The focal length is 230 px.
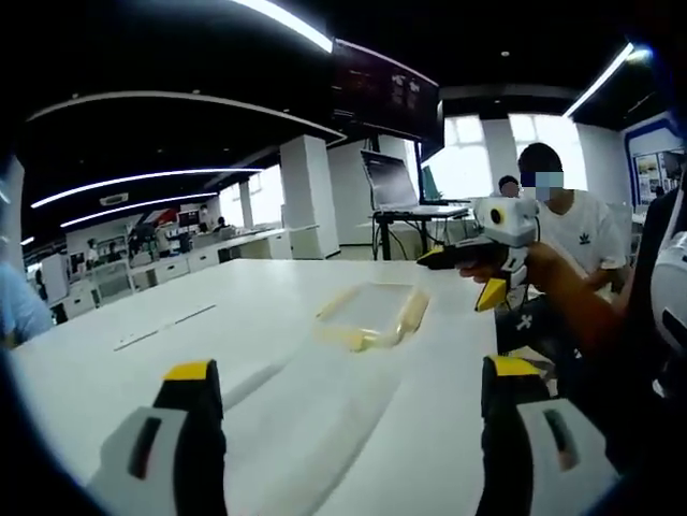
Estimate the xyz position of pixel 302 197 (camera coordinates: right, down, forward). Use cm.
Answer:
(-93.1, -119.3, 434.2)

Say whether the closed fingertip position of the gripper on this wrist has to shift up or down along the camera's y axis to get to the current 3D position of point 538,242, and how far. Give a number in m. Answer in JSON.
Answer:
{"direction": "up", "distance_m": 0.073}

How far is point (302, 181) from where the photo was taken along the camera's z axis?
13.987ft

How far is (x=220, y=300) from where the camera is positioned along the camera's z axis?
515 mm

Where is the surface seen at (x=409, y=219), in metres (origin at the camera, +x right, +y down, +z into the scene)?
(0.204, -0.126, 0.739)

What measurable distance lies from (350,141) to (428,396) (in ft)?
17.833

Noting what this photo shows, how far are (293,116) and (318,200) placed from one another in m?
1.749

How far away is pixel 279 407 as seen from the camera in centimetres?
18.2

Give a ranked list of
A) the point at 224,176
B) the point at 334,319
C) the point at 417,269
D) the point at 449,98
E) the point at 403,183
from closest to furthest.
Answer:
the point at 334,319 < the point at 417,269 < the point at 403,183 < the point at 449,98 < the point at 224,176

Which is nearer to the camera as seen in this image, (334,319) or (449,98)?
(334,319)

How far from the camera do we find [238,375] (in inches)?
9.10

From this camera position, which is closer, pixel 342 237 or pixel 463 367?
pixel 463 367

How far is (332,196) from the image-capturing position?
475.1 cm

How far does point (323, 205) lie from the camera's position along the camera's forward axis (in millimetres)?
4510

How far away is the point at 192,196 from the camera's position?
527.8 cm

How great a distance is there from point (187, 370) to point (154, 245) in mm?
6058

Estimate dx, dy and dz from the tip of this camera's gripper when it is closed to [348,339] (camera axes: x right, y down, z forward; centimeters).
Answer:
(0.2, 5.9, 16.4)

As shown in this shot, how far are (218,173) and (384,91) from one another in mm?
5878

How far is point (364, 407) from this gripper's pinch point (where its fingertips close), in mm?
106

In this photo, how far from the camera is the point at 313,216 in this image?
14.056 ft

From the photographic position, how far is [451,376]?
19.5 centimetres

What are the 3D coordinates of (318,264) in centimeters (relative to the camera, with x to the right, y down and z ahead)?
(-10.4, 2.6, 76.7)

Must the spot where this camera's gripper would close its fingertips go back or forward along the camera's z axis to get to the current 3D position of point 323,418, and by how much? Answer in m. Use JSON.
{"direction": "forward", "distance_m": 0.044}

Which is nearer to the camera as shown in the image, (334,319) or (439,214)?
(334,319)

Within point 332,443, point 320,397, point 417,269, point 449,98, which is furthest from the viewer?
point 449,98

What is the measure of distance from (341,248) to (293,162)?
2200 millimetres

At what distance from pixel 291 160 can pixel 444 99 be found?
127.14 inches
